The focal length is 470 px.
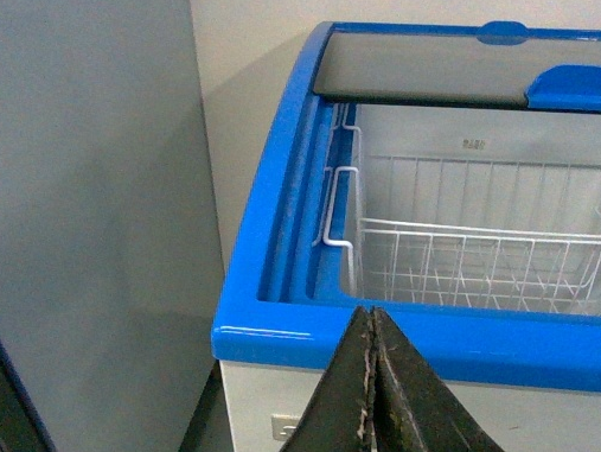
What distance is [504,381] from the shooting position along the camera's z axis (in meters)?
0.237

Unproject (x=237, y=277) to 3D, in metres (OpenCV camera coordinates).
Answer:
(-0.036, 0.029, 0.277)

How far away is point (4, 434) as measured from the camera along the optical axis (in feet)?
1.518

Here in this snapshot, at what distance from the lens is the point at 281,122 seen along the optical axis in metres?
0.401

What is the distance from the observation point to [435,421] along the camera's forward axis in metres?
0.067

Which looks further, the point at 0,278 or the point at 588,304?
the point at 588,304

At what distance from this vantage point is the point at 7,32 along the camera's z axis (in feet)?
1.416

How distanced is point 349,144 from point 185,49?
1.334 ft

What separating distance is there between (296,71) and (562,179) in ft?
1.626

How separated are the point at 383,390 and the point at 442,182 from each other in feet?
2.386

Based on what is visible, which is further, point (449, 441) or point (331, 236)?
point (331, 236)

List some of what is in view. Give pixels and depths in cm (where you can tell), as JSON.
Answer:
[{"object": "white wire basket", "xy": [503, 259]}, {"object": "tall plain grey cabinet", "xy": [64, 193], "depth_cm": 51.8}]

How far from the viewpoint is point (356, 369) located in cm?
7.7

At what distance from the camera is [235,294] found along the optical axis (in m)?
0.267

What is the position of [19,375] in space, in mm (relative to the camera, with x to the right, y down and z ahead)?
(-274, 146, 474)

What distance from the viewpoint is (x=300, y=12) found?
75.3 centimetres

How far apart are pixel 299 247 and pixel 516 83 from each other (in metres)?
0.315

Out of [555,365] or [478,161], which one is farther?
[478,161]
